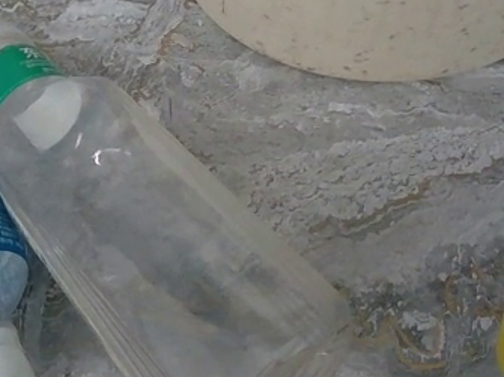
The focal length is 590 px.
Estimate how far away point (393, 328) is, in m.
0.21
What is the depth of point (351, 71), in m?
0.27
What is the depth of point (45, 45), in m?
0.31
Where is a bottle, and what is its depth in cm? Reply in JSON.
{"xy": [214, 317], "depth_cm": 16.6}
